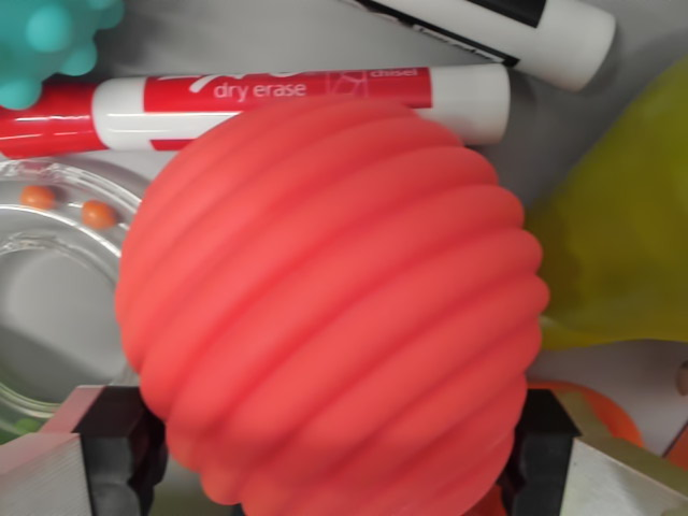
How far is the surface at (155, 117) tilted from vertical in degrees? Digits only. 83
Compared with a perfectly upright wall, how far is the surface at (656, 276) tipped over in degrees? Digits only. 46
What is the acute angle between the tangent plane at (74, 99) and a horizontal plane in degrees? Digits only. 21
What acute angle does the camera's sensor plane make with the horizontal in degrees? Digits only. 14
